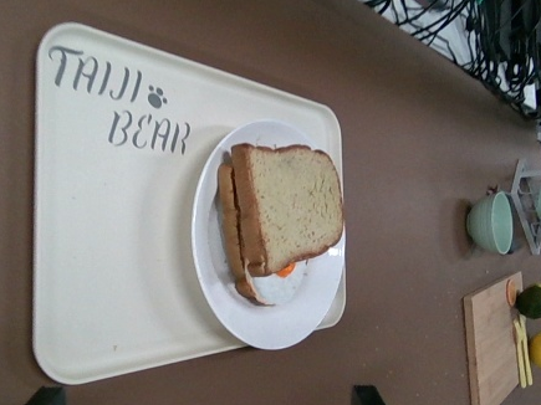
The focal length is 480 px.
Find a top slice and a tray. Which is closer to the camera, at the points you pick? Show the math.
Top slice: at (287, 186), depth: about 43.9 cm
Tray: at (132, 116), depth: about 39.8 cm
Compare the depths: 39.8 < 43.9
Closer: tray
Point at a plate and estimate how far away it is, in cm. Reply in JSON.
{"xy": [265, 327], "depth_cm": 47.6}
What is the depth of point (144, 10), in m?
0.414
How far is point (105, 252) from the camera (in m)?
0.372
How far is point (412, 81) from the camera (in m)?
0.783
